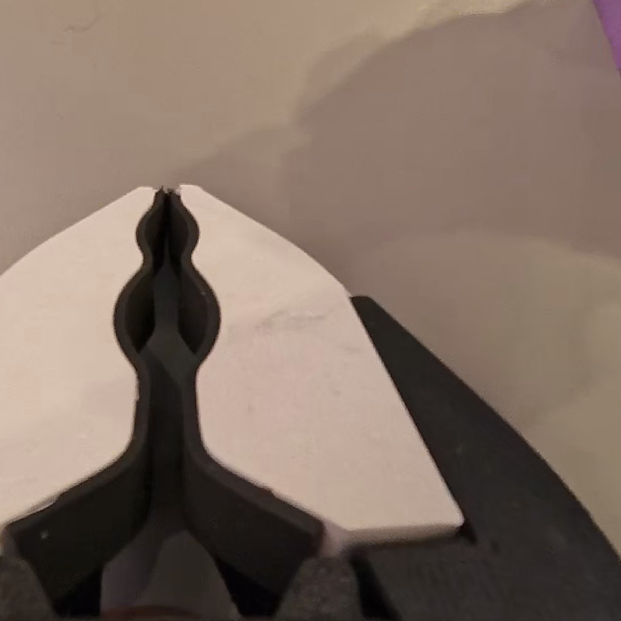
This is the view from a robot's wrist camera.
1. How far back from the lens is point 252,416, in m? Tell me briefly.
Point 252,416 lies at roughly 0.077m from the camera.
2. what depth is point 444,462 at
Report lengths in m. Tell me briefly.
From the lens, point 444,462 is about 0.077m away.
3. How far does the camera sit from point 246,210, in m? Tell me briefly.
In camera coordinates, point 246,210 has a depth of 0.146m.
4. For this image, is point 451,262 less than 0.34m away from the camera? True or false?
True
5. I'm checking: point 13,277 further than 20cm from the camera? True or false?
False
